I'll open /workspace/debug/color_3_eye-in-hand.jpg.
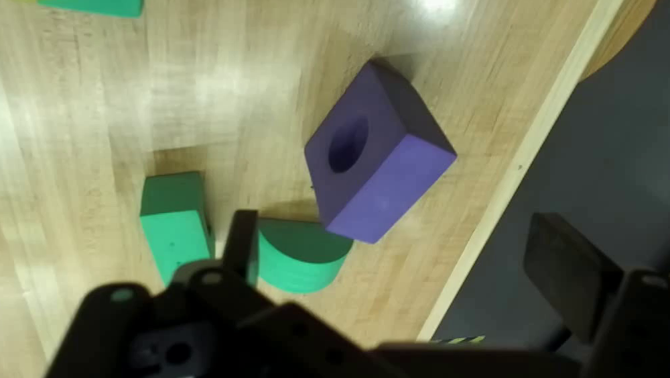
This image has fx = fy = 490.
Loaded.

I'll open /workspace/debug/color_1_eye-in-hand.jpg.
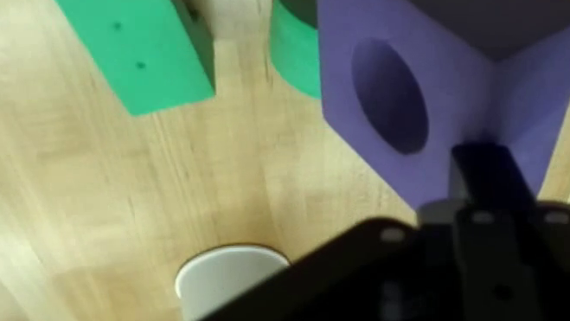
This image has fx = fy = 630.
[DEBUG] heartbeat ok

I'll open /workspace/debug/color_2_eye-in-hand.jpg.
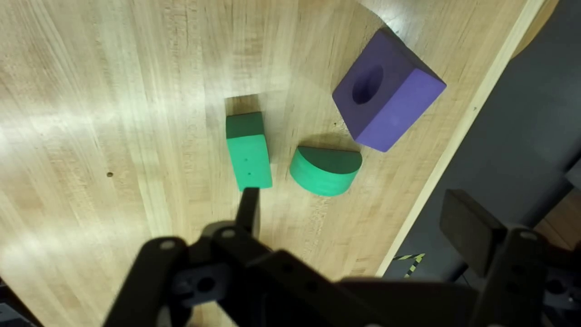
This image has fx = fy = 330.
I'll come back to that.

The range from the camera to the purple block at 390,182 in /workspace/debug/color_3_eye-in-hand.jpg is 10.5 in.
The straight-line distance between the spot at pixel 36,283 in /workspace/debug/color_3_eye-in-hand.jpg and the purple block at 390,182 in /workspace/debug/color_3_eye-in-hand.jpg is 11.5 in.
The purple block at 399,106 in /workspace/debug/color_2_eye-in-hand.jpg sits 10.4 in from the camera.
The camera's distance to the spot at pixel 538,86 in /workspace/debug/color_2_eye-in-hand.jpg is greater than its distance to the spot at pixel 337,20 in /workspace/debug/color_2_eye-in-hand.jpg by 54.1 in.
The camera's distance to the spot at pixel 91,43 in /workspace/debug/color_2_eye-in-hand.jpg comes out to 10.6 in.
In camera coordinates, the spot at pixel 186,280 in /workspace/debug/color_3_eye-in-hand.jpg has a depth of 4.6 in.
